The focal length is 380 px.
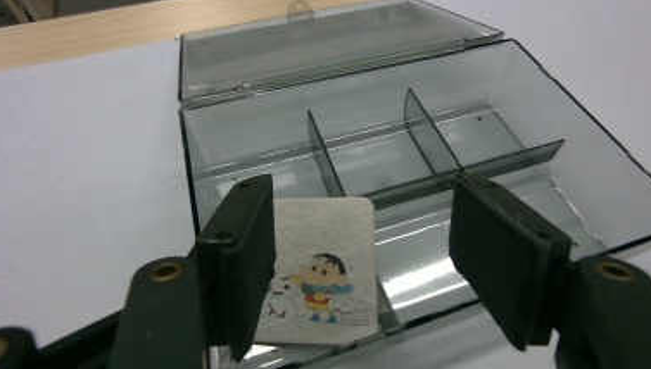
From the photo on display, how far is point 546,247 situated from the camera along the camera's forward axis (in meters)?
0.066

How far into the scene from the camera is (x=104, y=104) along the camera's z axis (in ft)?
0.787

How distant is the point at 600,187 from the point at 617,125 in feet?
0.291

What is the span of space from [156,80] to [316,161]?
133 mm

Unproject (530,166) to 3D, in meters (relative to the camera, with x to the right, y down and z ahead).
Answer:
(0.109, -0.010, 0.195)

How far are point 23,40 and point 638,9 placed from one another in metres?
0.516

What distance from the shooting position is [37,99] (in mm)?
242

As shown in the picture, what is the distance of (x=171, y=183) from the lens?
0.675 ft

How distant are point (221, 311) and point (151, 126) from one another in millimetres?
190

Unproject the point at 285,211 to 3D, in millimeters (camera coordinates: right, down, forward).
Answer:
(-16, 11, 150)

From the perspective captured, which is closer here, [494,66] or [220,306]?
[220,306]

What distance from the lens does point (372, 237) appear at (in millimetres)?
144

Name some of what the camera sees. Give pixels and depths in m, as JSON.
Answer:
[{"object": "small white card", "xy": [323, 278], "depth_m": 0.146}]

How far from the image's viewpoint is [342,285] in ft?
0.476

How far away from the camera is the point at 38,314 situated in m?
0.166

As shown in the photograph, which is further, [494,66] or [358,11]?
[358,11]

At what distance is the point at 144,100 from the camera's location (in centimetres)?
24.2

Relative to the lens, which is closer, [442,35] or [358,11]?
[442,35]
